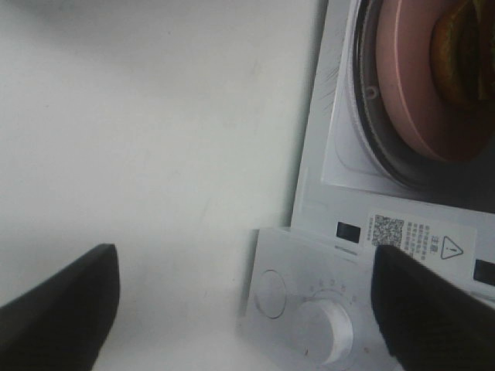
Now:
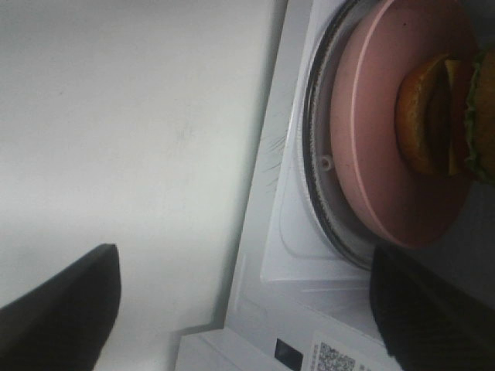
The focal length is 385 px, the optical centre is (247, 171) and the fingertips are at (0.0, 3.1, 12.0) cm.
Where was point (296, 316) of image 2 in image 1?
[354, 202]
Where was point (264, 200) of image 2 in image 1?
[321, 122]
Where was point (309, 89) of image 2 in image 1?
[358, 26]
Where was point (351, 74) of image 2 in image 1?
[393, 10]
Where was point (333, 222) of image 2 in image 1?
[380, 144]
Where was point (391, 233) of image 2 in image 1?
[432, 149]
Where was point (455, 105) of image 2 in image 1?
[483, 35]
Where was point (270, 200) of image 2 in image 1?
[327, 121]
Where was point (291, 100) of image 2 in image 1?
[343, 37]
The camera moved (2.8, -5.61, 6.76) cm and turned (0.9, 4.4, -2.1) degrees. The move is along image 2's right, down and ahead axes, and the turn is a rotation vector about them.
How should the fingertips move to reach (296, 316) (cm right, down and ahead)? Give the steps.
In image 1: (354, 202)
Lens distortion: small
With the camera's turn undone = (354, 202) rotated by (-0.9, -4.4, 2.1) degrees = (322, 211)
Parallax in y = 211 - 316 = -105 px
Pixels from centre = 211 - 171 = 40 px
Depth = (focal length · move down - pixels from centre · move ahead) / parallax = (385 · (-5.61) - 40 · 6.76) / (-105) = (-2159.85 - 270.4) / (-105) = -2430.25 / (-105) = 23.1 cm
Right of the camera = (x - centre x) · depth / focal length = (296 - 247) · 23.1 / 385 = 2.9 cm
Down from the camera = (y - centre y) · depth / focal length = (316 - 171) · 23.1 / 385 = 8.7 cm
Offset = (right, down, depth) - fingertips = (2.9, 8.7, 23.1) - (0.0, 3.1, 12.0) = (2.9, 5.6, 11.1) cm
Would closing now pinch that exact spot? no
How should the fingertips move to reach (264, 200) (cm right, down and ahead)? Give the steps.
In image 1: (321, 122)
Lens distortion: small
With the camera's turn undone = (321, 122) rotated by (-0.9, -4.4, 2.1) degrees = (292, 131)
Parallax in y = 131 - 200 = -69 px
Pixels from centre = 131 - 171 = -40 px
Depth = (focal length · move down - pixels from centre · move ahead) / parallax = (385 · (-5.61) - (-40) · 6.76) / (-69) = (-2159.85 - (-270.4)) / (-69) = -1889.45 / (-69) = 27.4 cm
Right of the camera = (x - centre x) · depth / focal length = (264 - 247) · 27.4 / 385 = 1.2 cm
Down from the camera = (y - centre y) · depth / focal length = (200 - 171) · 27.4 / 385 = 2.1 cm
Offset = (right, down, depth) - fingertips = (1.2, 2.1, 27.4) - (0.0, 3.1, 12.0) = (1.2, -1.0, 15.4) cm
Would closing now pinch that exact spot? no
